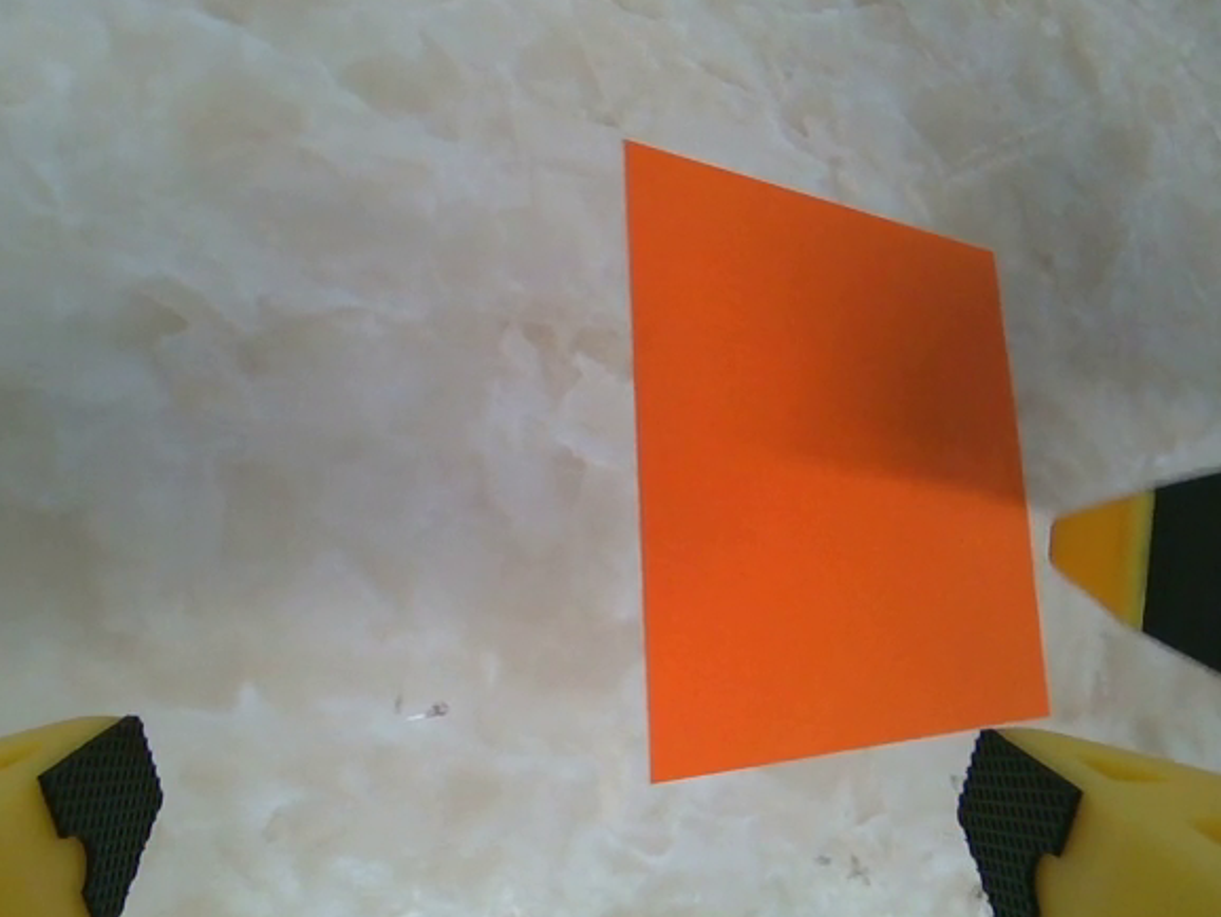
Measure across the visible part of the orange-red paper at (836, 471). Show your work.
True size ≈ 18.8 cm
Endpoints: (825, 201), (849, 746)
Apparent size = sqrt((849 - 825)^2 + (746 - 201)^2) = 546 px
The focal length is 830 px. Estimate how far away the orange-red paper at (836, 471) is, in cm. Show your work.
Distance = focal length * true size / apparent size = 830 * 18.8 / 546 = 28.6 cm
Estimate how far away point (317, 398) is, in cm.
19.7
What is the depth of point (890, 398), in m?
0.30
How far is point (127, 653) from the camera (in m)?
0.17
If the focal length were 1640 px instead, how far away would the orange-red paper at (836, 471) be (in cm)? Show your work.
Distance = focal length * true size / apparent size = 1640 * 18.8 / 546 = 56.5 cm
